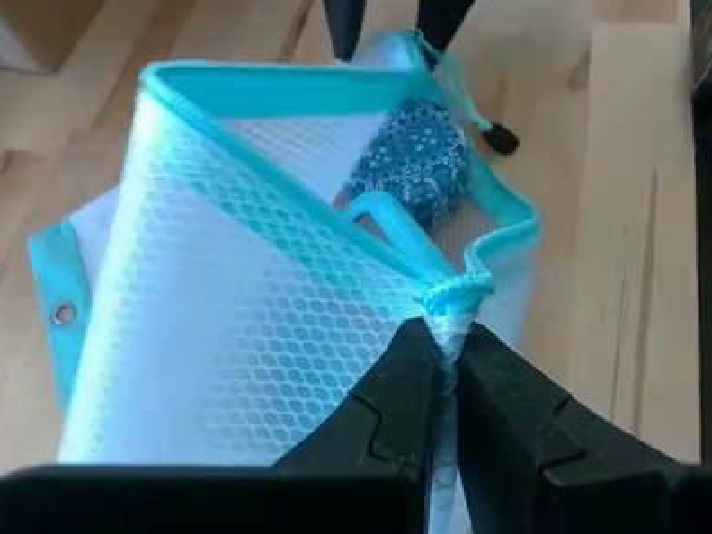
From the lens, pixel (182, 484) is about 3.5 cm away.
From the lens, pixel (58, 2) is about 39.3 cm away.
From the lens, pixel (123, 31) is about 41.1 cm away.
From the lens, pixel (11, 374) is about 30.8 cm away.
